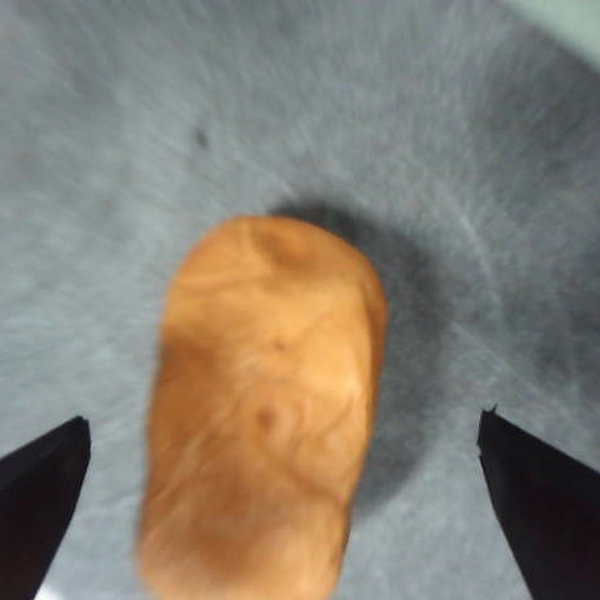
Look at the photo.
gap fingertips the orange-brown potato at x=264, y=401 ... 0.9 centimeters.
